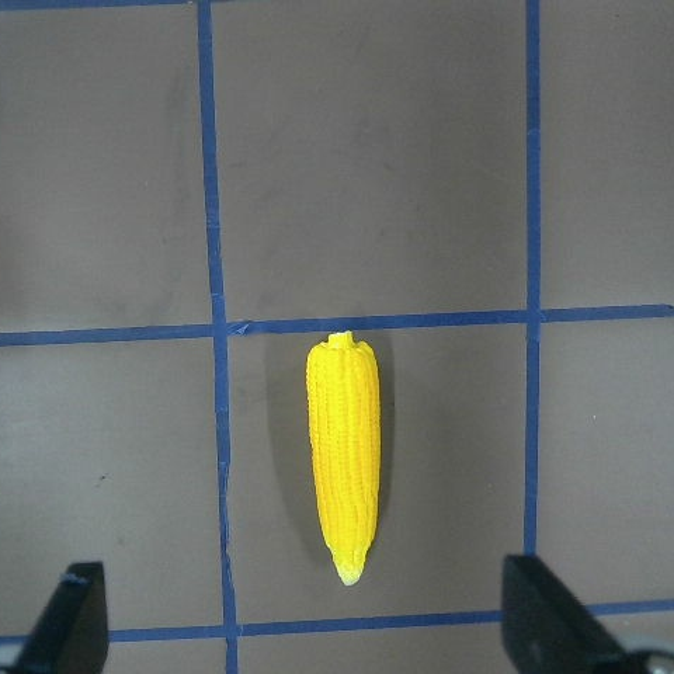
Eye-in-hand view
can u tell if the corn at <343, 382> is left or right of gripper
The answer is right.
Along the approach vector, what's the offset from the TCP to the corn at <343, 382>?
That'd be 11.4 in.
